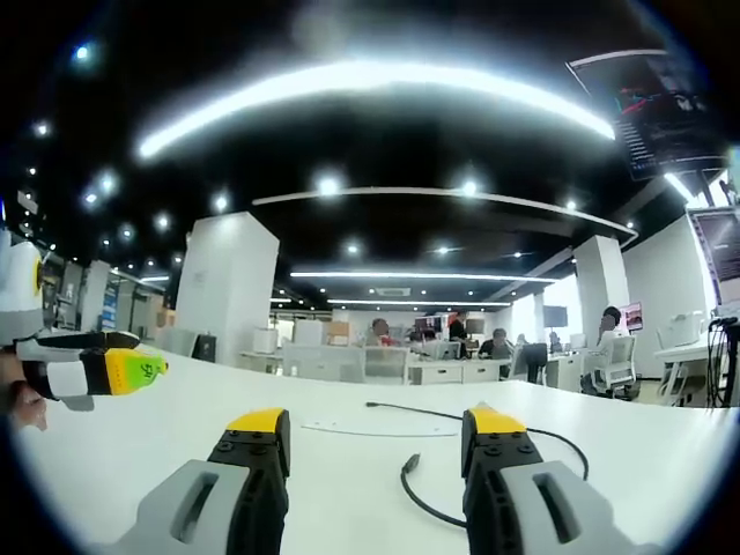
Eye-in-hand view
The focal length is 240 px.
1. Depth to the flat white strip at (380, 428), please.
About 0.42 metres.
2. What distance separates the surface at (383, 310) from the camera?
I'd say 5.64 metres.
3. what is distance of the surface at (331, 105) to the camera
I'd estimate 1.72 metres.
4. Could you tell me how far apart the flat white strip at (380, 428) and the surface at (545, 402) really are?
It comes to 0.46 metres.
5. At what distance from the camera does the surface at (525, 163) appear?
The surface at (525, 163) sits about 2.14 metres away.
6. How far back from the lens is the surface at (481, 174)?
2.48 metres, roughly.
